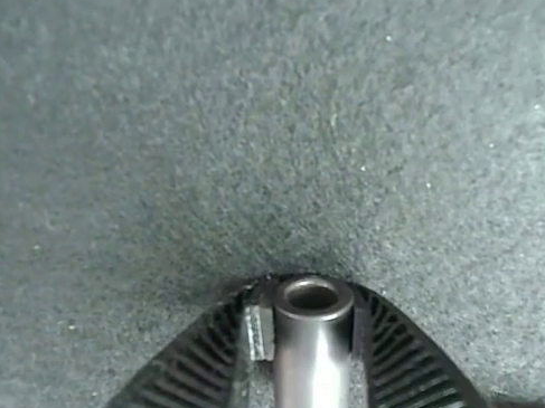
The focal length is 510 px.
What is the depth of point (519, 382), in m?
0.15
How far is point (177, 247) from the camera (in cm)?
12.9
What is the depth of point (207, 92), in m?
0.12
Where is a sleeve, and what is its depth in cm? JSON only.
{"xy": [312, 372], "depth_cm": 11.8}
